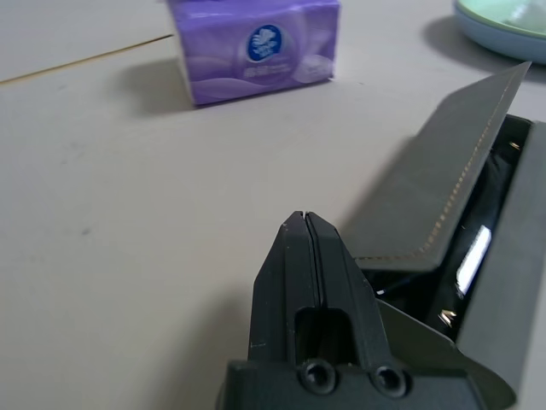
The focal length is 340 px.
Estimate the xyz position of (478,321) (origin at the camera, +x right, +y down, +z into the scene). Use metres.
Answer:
(0.070, 0.039, 0.112)

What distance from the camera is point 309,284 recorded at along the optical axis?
0.288 feet

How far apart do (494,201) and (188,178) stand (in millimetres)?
163

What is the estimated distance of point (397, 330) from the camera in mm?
117

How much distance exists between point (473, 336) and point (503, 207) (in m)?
0.07

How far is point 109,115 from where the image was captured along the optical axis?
0.26m

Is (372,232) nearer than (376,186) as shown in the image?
Yes

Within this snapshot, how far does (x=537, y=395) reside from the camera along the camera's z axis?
0.12 m

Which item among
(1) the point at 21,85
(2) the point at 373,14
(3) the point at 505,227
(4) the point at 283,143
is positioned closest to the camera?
(3) the point at 505,227

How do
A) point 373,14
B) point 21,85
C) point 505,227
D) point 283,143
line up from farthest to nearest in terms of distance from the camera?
point 373,14 → point 21,85 → point 283,143 → point 505,227

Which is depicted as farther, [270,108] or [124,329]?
[270,108]

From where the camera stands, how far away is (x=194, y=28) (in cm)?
21.9

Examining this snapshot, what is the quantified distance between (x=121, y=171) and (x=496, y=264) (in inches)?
8.17

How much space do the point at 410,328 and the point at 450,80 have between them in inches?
9.78

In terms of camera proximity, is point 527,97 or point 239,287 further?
point 527,97

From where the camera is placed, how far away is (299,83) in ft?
0.90

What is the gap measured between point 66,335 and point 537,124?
0.861 feet

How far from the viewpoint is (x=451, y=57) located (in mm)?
313

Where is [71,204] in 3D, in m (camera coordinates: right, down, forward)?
(-0.118, -0.002, 0.196)

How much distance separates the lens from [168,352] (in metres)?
0.14

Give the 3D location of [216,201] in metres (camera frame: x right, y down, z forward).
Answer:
(-0.032, -0.003, 0.194)

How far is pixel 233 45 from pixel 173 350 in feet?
0.65

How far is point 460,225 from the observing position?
13.6 cm
